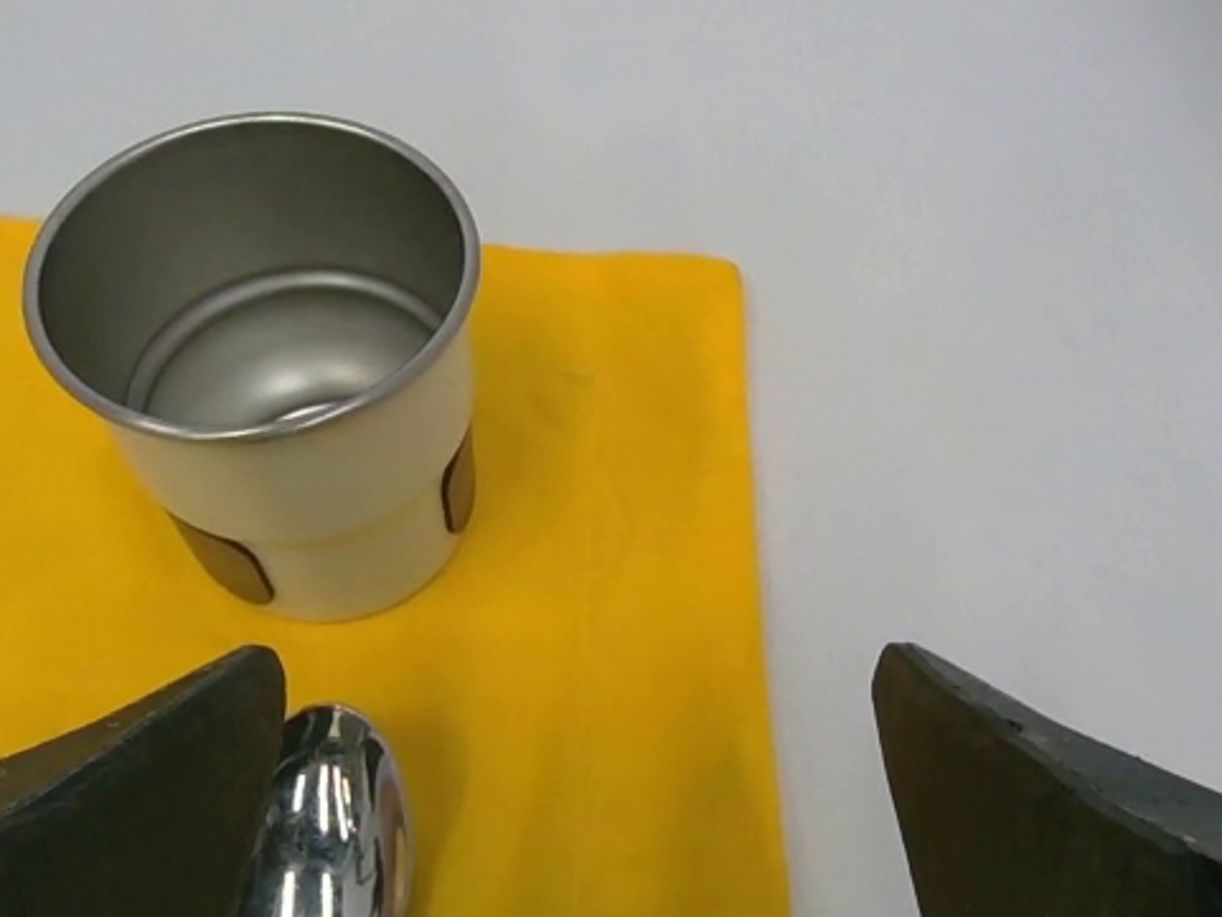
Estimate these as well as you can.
Width across the cup @ column 252, row 288, please.
A) 2.1in
B) 1.5in
C) 1.0in
D) 3.0in
Answer:
D
Tell me the distance between the camera and the cup @ column 252, row 288.
A) 16.4in
B) 4.4in
C) 8.5in
D) 2.3in
Answer:
C
